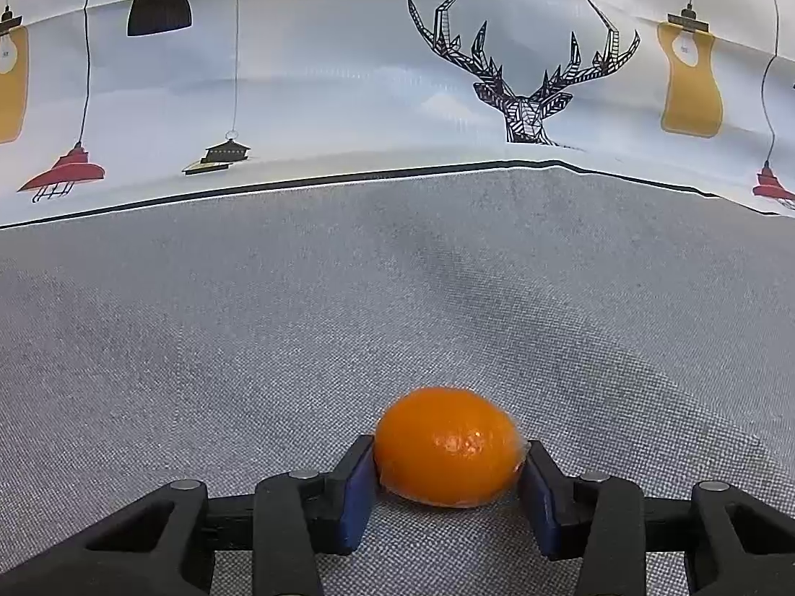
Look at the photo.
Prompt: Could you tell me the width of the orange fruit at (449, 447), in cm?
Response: 3.7 cm, roughly.

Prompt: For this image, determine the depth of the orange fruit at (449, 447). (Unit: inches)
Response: It's about 4.9 in away.

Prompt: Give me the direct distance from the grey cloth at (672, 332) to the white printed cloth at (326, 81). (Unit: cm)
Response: It's about 31.3 cm.

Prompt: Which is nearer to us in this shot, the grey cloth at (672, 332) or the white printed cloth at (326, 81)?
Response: Going with the grey cloth.

